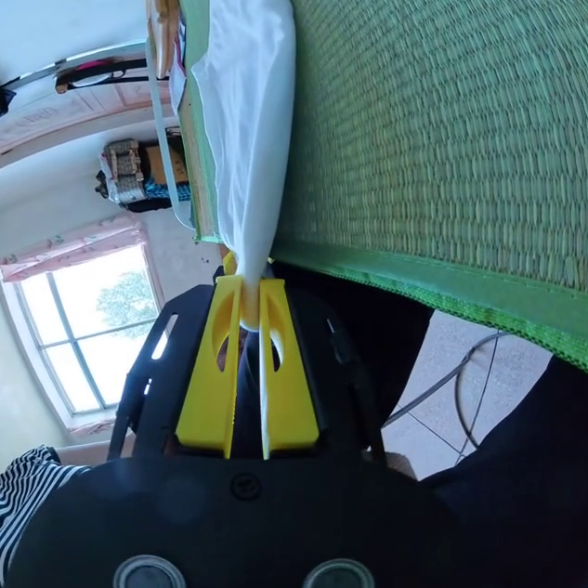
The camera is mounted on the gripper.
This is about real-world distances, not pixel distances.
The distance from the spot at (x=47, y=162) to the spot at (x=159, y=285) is 222 cm.
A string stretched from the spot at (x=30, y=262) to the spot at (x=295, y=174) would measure 414 cm.
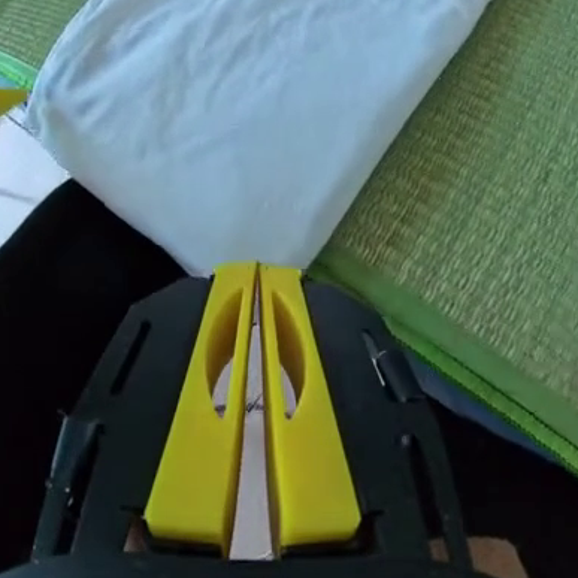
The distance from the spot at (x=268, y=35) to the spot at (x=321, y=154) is 14 cm.
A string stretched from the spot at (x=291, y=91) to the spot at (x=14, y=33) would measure 45 cm.
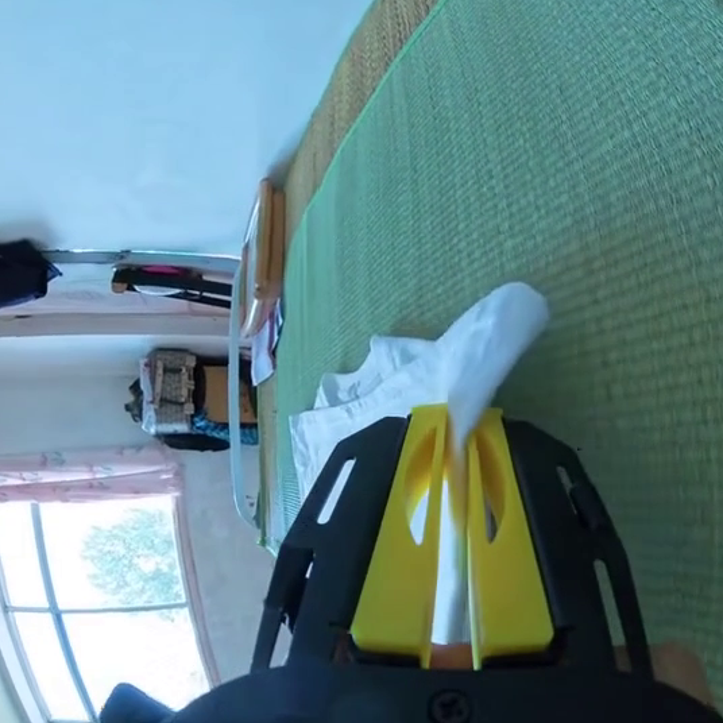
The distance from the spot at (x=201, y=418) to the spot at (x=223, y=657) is 262 cm.
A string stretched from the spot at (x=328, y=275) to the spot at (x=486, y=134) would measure 47 cm.
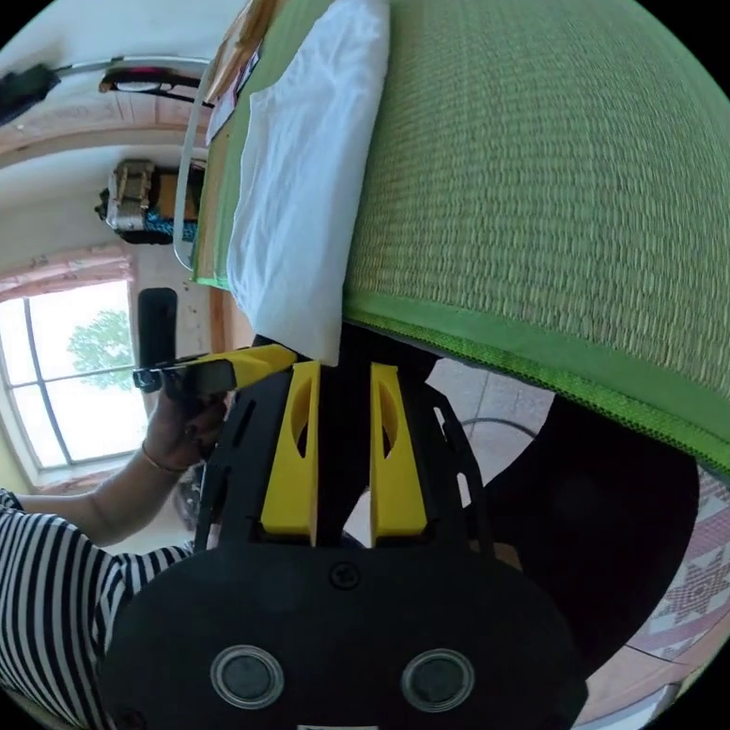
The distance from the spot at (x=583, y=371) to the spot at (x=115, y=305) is 399 cm.
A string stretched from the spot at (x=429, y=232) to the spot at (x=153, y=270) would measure 363 cm.
